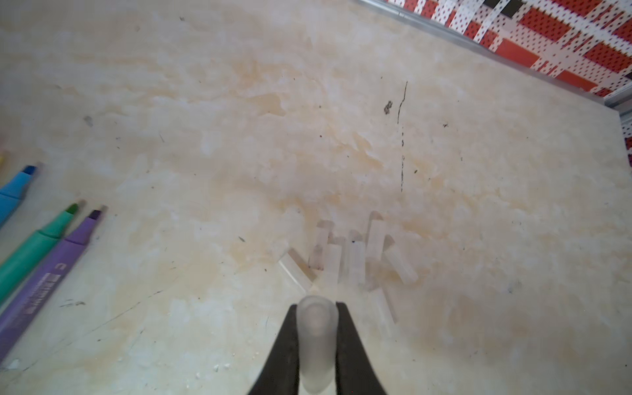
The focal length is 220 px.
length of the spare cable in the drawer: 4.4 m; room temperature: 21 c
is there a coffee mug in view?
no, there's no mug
How far is the tabletop near (205, 102) from me, looking through this camera? Tell me briefly.
23.9 cm or so.
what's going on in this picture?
a gripper is over a pale, worn surface with some small whitish pieces in the middle, a few coloured markers on the left and something red and white patterned in the top right corner.
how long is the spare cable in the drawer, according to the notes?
4.4 m
depth check: the surface at (166, 367) beyond the surface at (154, 214)?
no
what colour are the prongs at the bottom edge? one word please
black
